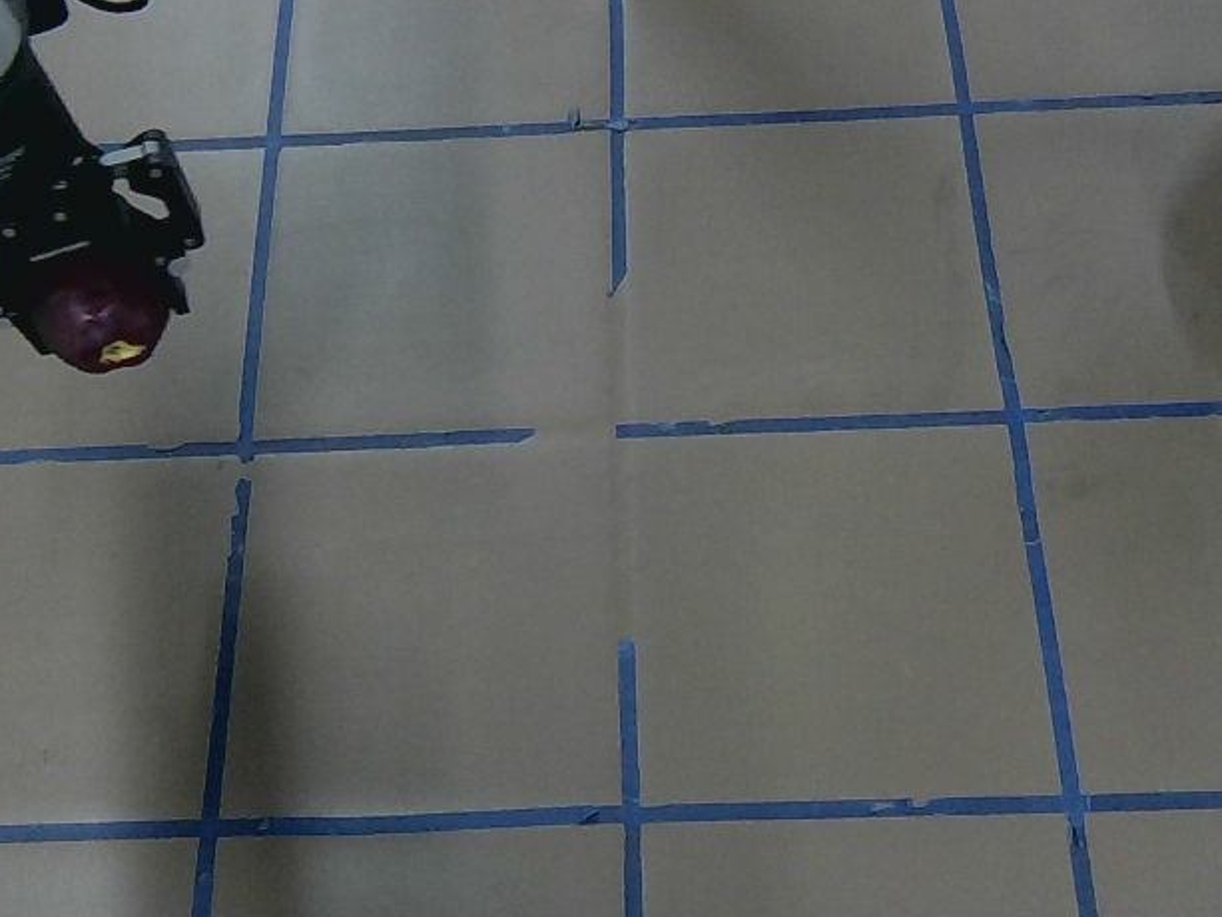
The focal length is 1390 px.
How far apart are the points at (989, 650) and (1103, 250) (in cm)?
29.0
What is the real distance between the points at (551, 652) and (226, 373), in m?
0.289
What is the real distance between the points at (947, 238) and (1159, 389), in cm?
16.8
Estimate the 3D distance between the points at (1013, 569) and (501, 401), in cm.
33.4
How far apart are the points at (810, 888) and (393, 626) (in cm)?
28.4
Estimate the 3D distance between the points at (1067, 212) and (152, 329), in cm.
59.7
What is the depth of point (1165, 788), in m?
0.774
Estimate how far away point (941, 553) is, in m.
0.839
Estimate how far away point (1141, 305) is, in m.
0.903
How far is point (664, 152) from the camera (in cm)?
97.0
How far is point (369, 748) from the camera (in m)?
0.808
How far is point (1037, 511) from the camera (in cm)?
84.6
